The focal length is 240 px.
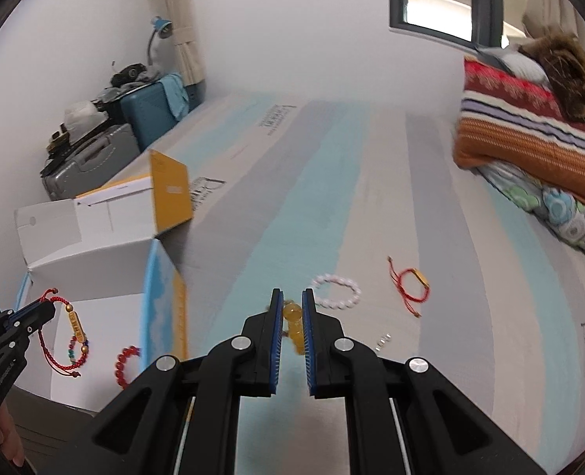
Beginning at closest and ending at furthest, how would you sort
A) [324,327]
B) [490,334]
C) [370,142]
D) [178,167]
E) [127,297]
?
[324,327] → [490,334] → [127,297] → [178,167] → [370,142]

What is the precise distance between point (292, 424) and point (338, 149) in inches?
28.15

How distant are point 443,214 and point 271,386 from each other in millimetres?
580

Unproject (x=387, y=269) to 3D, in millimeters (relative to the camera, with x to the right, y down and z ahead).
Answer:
(164, 54, 393)

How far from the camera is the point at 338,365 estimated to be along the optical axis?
0.239 feet

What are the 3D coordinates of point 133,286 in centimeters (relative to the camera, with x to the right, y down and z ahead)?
(-27.6, 8.5, 34.9)

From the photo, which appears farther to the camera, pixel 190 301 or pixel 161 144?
pixel 161 144

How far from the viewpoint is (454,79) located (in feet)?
2.393

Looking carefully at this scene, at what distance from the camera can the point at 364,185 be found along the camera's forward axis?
582mm

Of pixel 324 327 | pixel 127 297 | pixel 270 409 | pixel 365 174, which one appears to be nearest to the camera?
pixel 324 327

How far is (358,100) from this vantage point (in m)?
0.978

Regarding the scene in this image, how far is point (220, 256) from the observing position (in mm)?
425

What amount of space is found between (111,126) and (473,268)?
137.0cm

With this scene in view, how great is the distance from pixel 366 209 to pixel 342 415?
1.352 ft

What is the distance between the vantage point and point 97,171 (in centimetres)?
70.3

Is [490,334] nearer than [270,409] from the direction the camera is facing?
No

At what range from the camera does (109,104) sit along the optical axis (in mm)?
719

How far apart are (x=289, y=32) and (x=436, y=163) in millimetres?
879

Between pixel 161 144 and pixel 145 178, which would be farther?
pixel 161 144

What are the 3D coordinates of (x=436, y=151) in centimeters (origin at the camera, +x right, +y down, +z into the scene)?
(51.7, -31.2, 71.9)

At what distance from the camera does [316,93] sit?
1.019 meters

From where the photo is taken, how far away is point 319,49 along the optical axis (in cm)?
85.8

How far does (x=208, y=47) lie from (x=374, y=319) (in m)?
1.415
